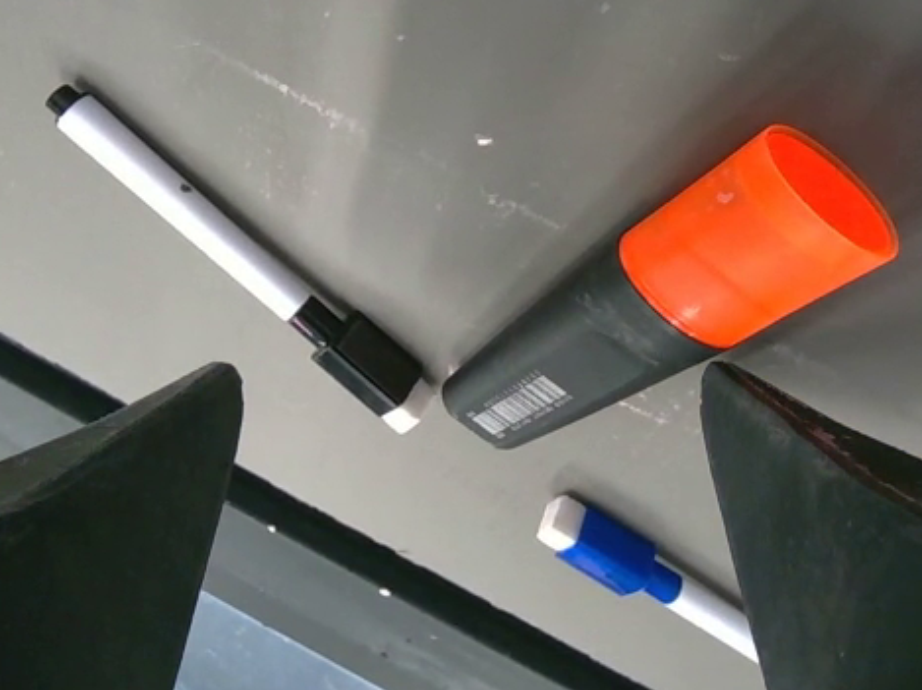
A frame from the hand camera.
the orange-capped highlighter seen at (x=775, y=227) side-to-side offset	0.04 m right
